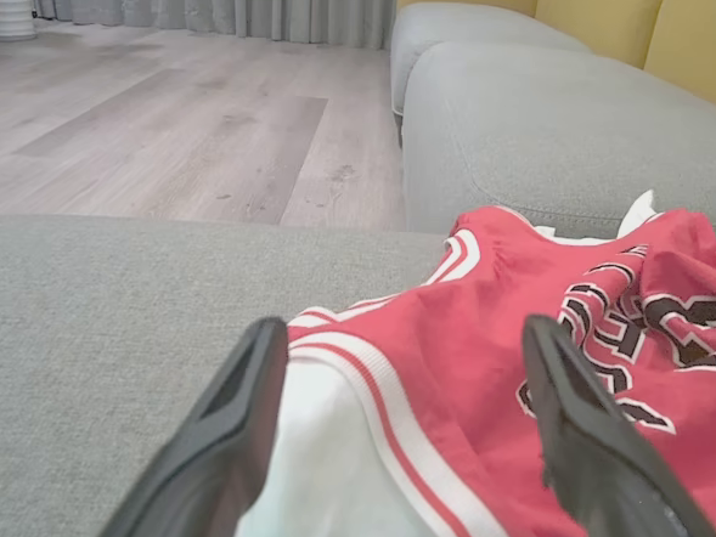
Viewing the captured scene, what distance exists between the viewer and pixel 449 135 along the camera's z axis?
2.669 feet

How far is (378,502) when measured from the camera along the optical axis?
16.6cm

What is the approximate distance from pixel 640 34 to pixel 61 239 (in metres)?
1.599

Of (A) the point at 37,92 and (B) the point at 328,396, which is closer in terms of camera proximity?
(B) the point at 328,396

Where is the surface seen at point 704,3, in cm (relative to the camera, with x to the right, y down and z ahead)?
(75.5, -58.1, 124.9)

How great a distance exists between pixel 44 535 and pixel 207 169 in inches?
56.13

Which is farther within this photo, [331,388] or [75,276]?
[75,276]

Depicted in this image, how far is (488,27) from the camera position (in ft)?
6.032

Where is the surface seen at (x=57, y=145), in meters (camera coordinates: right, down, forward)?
(-0.785, -0.323, 1.624)

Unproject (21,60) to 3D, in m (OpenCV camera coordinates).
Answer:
(-1.356, -0.842, 2.504)

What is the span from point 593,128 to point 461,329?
0.610 m

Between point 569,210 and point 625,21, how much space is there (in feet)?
4.246

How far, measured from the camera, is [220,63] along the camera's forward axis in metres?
2.719

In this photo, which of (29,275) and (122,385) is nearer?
(122,385)

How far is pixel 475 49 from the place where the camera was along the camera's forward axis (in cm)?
133.2

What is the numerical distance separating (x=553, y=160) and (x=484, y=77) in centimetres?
46.0

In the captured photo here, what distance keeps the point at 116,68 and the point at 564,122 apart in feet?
7.280

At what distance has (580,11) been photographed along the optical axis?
6.458 ft

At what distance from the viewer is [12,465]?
212mm

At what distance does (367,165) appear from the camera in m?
1.647

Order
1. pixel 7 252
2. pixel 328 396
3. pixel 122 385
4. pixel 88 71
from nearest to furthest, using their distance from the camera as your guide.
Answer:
1. pixel 328 396
2. pixel 122 385
3. pixel 7 252
4. pixel 88 71

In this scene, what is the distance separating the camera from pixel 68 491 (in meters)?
0.202

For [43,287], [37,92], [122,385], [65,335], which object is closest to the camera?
[122,385]
